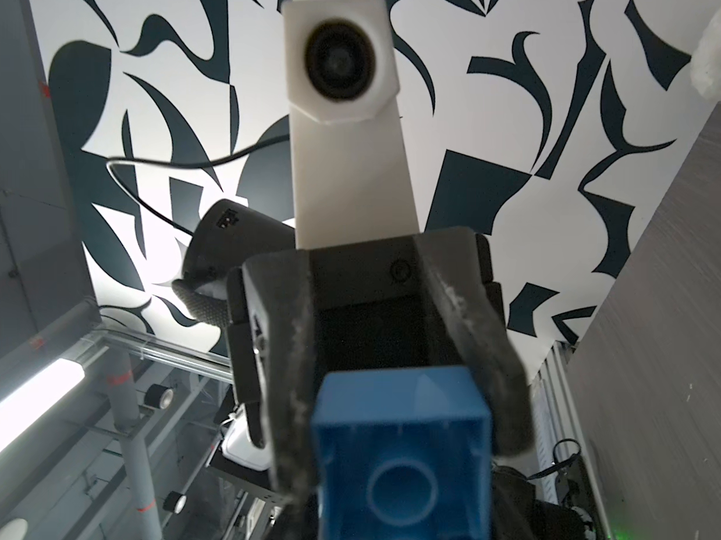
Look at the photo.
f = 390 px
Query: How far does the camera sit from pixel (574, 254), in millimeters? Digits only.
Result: 552
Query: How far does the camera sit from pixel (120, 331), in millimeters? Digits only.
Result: 890
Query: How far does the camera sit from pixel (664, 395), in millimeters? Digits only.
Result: 367
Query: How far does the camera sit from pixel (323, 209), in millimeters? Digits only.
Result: 145
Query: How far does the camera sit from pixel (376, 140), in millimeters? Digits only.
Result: 142
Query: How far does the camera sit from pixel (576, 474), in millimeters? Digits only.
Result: 486
